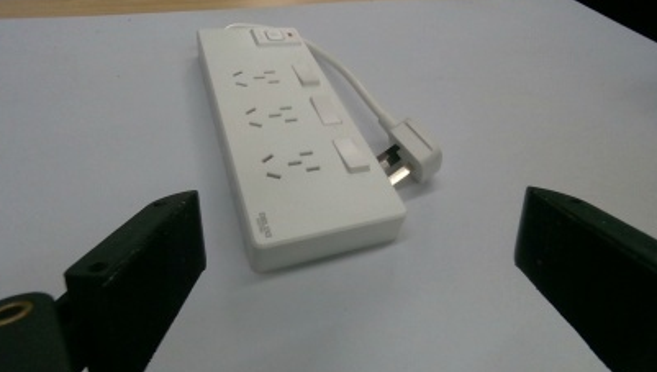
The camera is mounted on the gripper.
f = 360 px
### depth of the point at (x=343, y=97)
302 mm

### Which of these two is further from the camera: the power strip near (x=294, y=151), the point at (x=58, y=349)?
The power strip near (x=294, y=151)

### From the camera's point of view, how much farther is the point at (x=108, y=43) than the point at (x=136, y=354)?
229 mm

### Please compare the point at (x=539, y=253) and the point at (x=181, y=163) and say which is nearer to the camera.
The point at (x=539, y=253)

### Compute the depth of the point at (x=148, y=187) in camera coordinates.
206 mm

